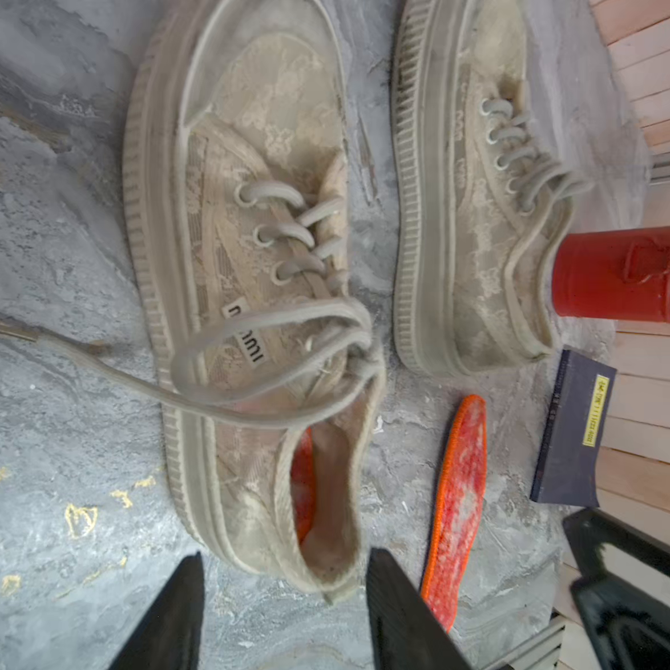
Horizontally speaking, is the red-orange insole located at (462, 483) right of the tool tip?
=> Yes
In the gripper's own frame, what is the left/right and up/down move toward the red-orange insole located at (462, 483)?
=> Right: 6.3 inches, then down: 6.7 inches
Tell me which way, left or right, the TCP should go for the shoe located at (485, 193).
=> Right
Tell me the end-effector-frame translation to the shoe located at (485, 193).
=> Right: 4.7 inches, then up: 2.5 inches, then forward: 7.1 inches
